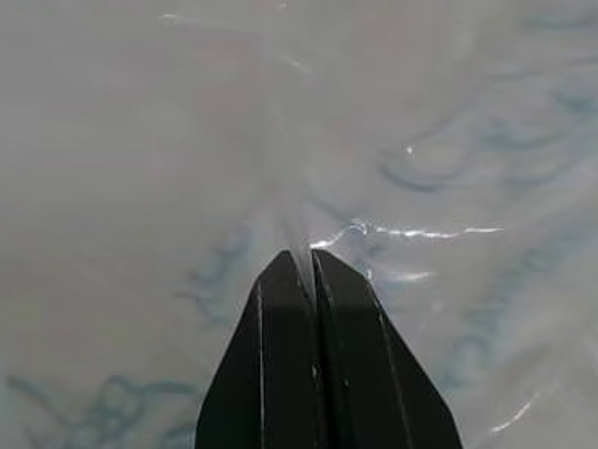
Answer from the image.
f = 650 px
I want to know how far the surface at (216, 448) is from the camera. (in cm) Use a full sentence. The depth of the surface at (216, 448) is 6.7 centimeters.
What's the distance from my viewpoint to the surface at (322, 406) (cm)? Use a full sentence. The estimated depth of the surface at (322, 406) from the camera is 7.5 centimeters.
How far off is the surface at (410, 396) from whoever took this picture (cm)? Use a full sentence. From the viewpoint of this photo, the surface at (410, 396) is 7.5 centimeters away.
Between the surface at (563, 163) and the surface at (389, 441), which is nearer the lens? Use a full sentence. Comparing how far the surface at (389, 441) and the surface at (563, 163) are from the camera, the nearer is the surface at (389, 441).
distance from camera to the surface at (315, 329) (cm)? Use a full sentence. The surface at (315, 329) lies at roughly 8.5 centimeters from the camera.
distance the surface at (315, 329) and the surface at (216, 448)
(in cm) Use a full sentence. The Euclidean distance from the surface at (315, 329) to the surface at (216, 448) measures 2.3 centimeters.
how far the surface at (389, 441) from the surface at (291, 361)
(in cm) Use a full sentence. The surface at (389, 441) and the surface at (291, 361) are 1.4 centimeters apart.
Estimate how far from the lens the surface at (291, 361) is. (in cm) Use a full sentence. From the viewpoint of this photo, the surface at (291, 361) is 7.7 centimeters away.
